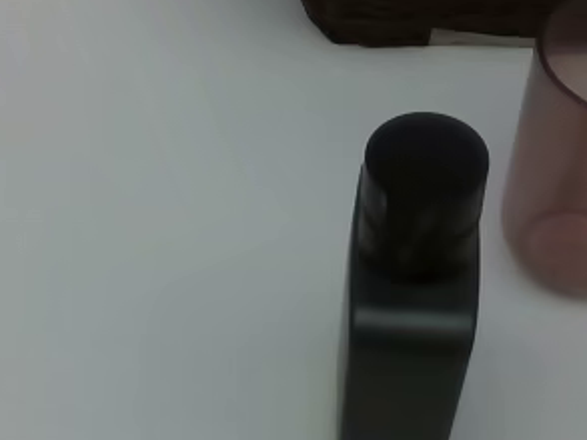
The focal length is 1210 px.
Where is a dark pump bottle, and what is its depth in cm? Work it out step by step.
Location: (419, 193)
Edges: (344, 303), (476, 313)
Apparent size = sqrt((476 - 344)^2 + (313 - 303)^2) = 132 px
True size ≈ 3.4 cm
Depth = focal length * true size / apparent size = 1210 * 3.4 / 132 = 31.2 cm
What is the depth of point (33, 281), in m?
0.43
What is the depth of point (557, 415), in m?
0.41
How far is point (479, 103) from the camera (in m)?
0.49
